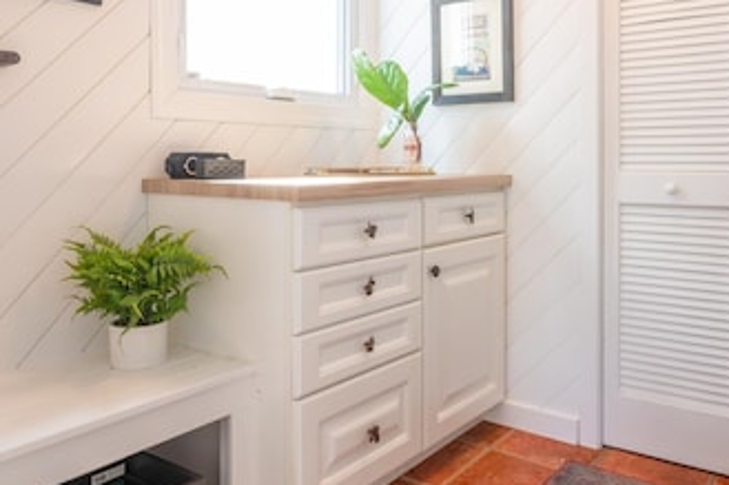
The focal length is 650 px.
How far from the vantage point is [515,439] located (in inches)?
94.8

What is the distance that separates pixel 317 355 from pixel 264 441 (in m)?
0.25

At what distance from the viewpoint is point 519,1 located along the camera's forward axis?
2.29m

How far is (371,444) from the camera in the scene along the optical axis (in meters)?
1.90

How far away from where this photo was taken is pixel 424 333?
6.68ft

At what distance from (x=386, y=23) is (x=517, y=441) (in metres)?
1.71

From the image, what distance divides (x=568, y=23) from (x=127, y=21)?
1453mm

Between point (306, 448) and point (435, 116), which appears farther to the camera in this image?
point (435, 116)

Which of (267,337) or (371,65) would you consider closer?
(267,337)

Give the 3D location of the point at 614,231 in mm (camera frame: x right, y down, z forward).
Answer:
(876, -44, 2224)

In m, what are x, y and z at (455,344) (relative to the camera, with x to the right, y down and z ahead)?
(0.31, 0.32, 2.19)

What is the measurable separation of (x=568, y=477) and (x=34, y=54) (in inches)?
77.3

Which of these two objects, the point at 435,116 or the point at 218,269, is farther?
the point at 435,116

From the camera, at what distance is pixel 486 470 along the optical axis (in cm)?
219

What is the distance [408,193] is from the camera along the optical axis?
190cm

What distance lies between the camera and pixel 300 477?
5.53 feet

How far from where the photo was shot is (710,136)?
1993 millimetres

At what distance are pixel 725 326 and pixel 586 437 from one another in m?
0.62

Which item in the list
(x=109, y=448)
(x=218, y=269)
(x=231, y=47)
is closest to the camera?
(x=109, y=448)

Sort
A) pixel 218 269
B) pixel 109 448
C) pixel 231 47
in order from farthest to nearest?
pixel 231 47 > pixel 218 269 > pixel 109 448

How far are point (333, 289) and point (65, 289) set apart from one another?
0.72m

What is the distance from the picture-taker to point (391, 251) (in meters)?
1.87

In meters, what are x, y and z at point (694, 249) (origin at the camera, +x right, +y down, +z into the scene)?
(1.08, 0.02, 2.07)
